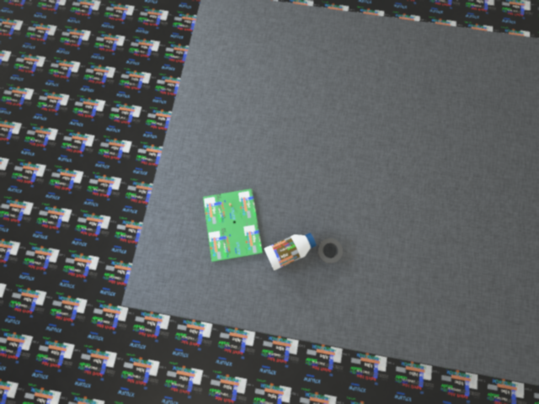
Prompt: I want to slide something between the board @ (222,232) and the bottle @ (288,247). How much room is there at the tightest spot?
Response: roughly 0.7 centimeters

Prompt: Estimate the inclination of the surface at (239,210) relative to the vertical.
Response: roughly 90°

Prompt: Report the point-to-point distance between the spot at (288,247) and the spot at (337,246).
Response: roughly 10.8 centimeters

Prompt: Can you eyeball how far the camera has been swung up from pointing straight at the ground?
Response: roughly 12°

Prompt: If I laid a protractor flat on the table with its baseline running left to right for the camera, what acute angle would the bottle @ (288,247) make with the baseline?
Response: roughly 24°

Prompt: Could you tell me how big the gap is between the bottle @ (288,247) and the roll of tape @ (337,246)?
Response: roughly 0.7 centimeters

